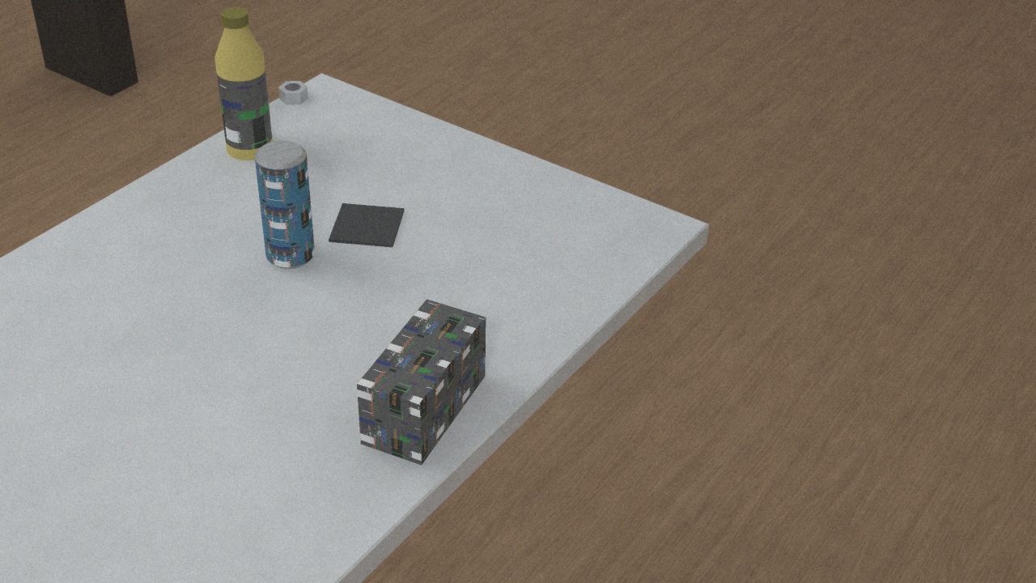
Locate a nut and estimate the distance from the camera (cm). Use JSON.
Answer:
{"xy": [293, 92], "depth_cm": 169.6}

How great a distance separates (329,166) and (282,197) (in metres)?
0.232

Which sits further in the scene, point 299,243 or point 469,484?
point 469,484

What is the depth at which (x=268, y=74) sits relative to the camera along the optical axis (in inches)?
132.16

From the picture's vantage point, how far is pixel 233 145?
62.55 inches

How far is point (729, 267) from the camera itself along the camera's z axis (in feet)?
9.047

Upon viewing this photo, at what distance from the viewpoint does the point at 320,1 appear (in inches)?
145.58

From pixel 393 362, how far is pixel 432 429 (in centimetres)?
7.1

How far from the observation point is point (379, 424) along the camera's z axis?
1192mm

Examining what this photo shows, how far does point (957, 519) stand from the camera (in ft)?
7.264

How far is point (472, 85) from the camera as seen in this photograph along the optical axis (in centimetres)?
334.1

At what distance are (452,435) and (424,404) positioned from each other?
3.14 inches

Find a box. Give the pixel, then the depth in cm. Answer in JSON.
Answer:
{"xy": [422, 381], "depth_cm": 117.6}

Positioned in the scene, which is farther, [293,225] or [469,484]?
[469,484]

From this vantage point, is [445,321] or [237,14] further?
[237,14]

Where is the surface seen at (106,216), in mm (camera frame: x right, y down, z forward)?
(-467, -85, 1497)

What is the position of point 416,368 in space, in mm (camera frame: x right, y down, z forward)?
(-92, 70, 1190)

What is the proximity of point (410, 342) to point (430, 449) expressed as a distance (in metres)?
0.100

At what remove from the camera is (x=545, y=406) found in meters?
2.407
